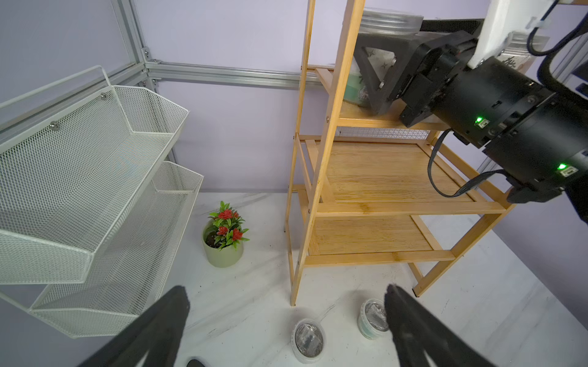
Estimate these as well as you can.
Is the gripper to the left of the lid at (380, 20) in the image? Yes
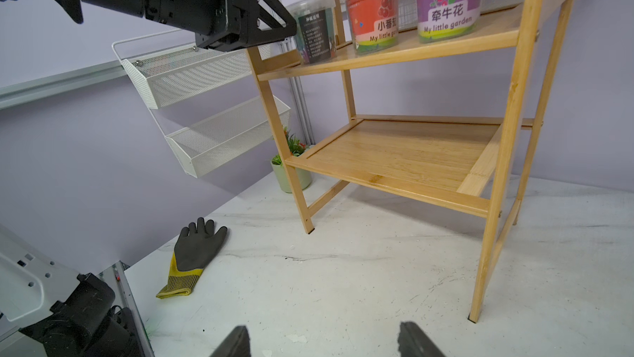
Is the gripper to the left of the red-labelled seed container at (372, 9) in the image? Yes
